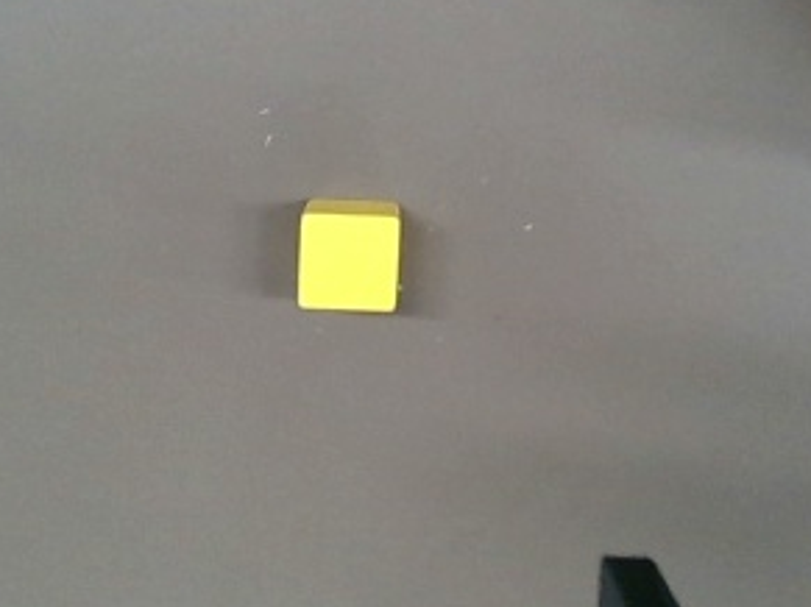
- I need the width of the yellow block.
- 5.0 cm
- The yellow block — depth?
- 53.7 cm
